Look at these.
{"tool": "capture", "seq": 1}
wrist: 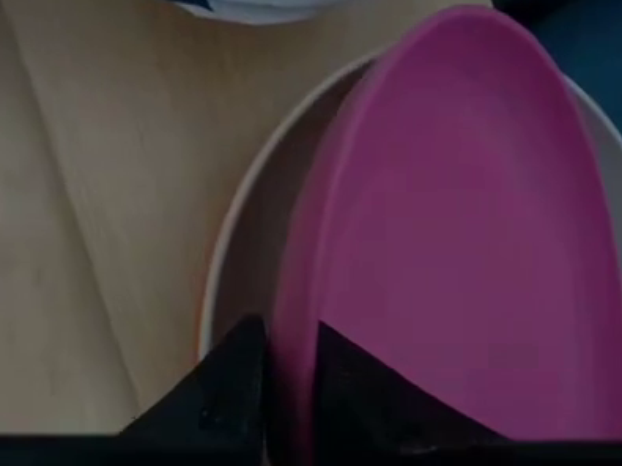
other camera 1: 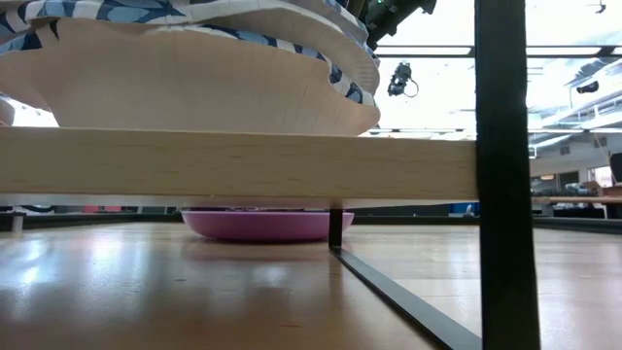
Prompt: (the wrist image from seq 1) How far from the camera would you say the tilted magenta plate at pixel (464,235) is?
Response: The depth is 0.170m.

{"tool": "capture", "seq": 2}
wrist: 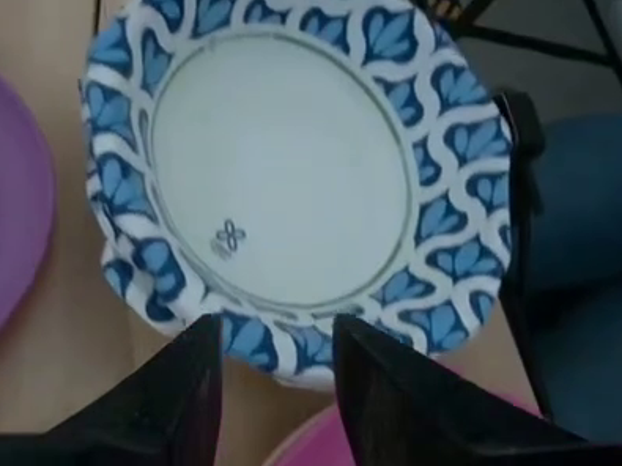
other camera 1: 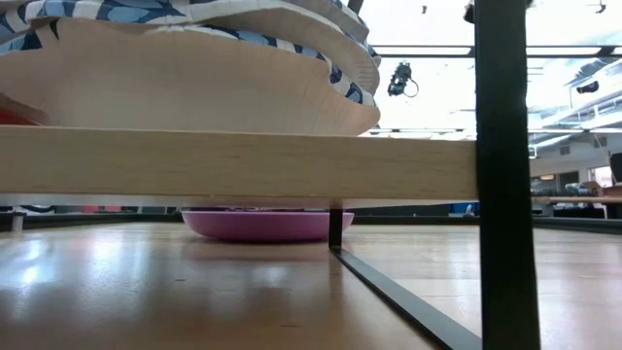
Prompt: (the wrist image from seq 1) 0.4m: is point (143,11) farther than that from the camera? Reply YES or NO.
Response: NO

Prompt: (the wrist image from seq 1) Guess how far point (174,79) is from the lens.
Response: Estimated at 0.178m.

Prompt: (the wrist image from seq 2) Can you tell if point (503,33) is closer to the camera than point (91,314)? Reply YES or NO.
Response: NO

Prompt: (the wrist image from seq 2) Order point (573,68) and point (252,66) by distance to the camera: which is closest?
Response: Point (252,66), it seems.

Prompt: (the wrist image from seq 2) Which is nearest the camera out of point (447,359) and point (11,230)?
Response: Point (11,230) sits closer.

